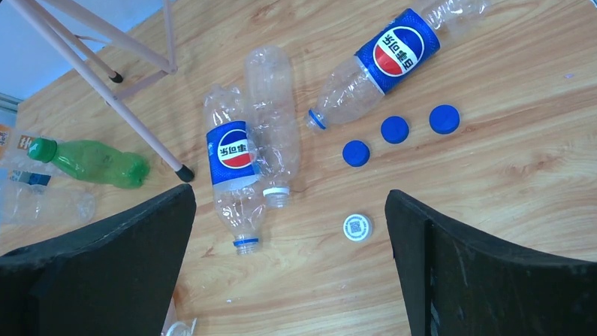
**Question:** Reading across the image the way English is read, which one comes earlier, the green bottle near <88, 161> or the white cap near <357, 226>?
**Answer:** the green bottle

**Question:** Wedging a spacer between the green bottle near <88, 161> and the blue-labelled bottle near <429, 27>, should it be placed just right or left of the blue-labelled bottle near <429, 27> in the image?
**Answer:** left

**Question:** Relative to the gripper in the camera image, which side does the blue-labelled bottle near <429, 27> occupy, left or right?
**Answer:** right

